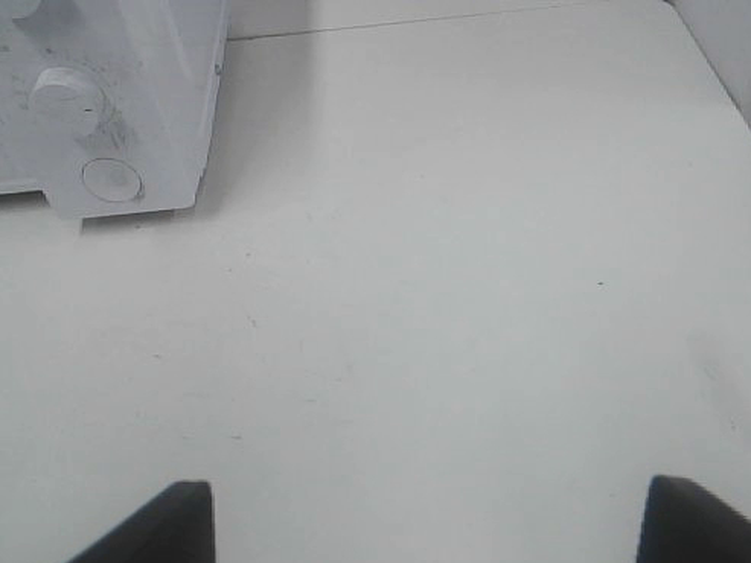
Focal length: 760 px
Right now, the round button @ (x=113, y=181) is 445mm from the gripper tips.
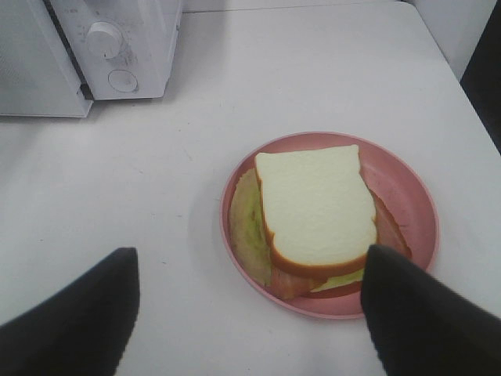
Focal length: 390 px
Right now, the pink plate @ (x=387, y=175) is 340mm from the gripper tips.
